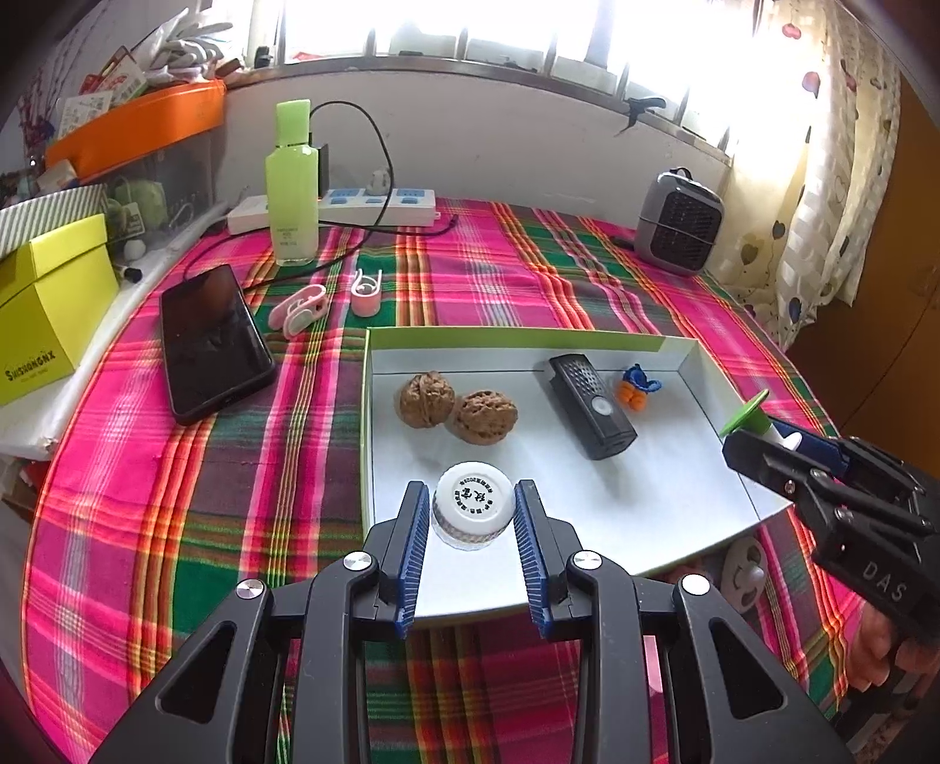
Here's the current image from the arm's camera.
need width of the black remote @ [602, 425] Answer: ~2.6 cm.
What's the depth of the green bottle @ [292, 203] in this frame? Answer: ~24.7 cm.
what is distance of the power strip @ [344, 205] to the camera Answer: ~34.3 cm.
